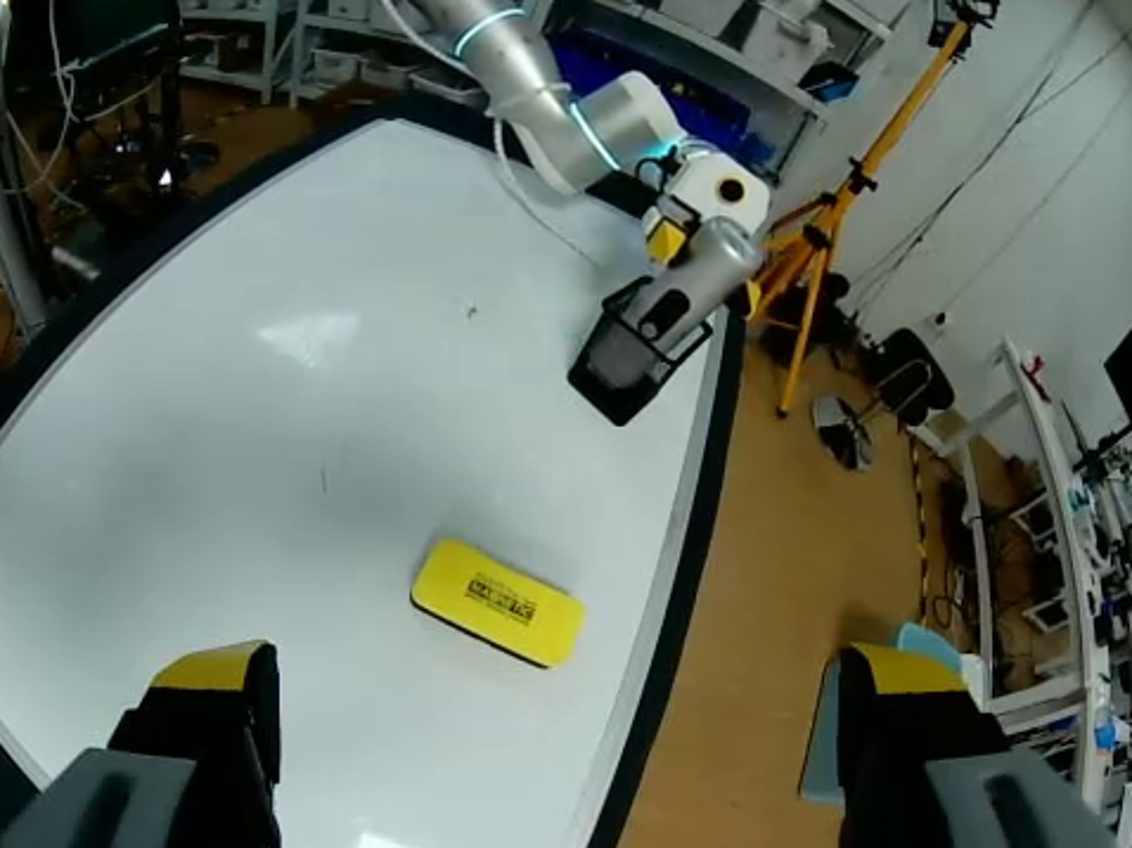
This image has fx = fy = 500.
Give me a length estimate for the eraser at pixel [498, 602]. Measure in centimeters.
11.2 cm.
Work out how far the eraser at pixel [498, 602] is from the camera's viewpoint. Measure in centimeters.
30.6 cm.
